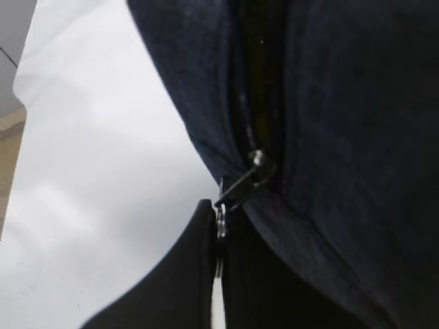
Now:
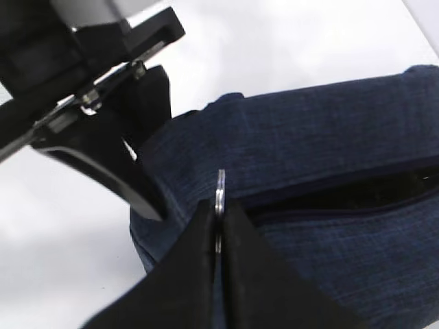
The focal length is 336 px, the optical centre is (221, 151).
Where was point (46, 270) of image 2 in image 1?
[94, 285]
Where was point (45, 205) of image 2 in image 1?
[89, 198]
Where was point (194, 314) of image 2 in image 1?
on the gripper
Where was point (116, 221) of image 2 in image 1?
[184, 197]
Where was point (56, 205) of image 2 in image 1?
[103, 196]
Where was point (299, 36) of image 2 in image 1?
out of view
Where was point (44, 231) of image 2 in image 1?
[89, 231]
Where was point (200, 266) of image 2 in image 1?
on the gripper
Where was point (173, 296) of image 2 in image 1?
on the gripper
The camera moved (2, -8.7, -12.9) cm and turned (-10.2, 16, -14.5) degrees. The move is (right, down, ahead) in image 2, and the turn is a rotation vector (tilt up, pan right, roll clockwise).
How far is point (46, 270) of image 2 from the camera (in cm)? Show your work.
In image 1: (94, 285)
Lens distortion: small
Corrected for the turn = (94, 285) rotated by (10.2, -16, 14.5) degrees = (-46, 184)
Disparity in x = -46 − 46 = -92 px
Pixels from centre = -46 − 221 = -267 px
Depth = (focal length × move right − pixels from centre × move ahead) ÷ disparity = (336 × 2 − (-267) × (-12.9)) ÷ (-92) = (672 − 3444.3) ÷ (-92) = -2772.3 ÷ (-92) = 30.1 cm
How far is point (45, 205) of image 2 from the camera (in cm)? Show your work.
In image 1: (89, 198)
Lens distortion: small
Corrected for the turn = (89, 198) rotated by (10.2, -16, 14.5) degrees = (-37, 87)
Disparity in y = 87 − 205 = -118 px
Pixels from centre = 87 − 151 = -64 px
Depth = (focal length × move down − pixels from centre × move ahead) ÷ disparity = (336 × (-8.7) − (-64) × (-12.9)) ÷ (-118) = (-2923.2 − 825.6) ÷ (-118) = -3748.8 ÷ (-118) = 31.8 cm
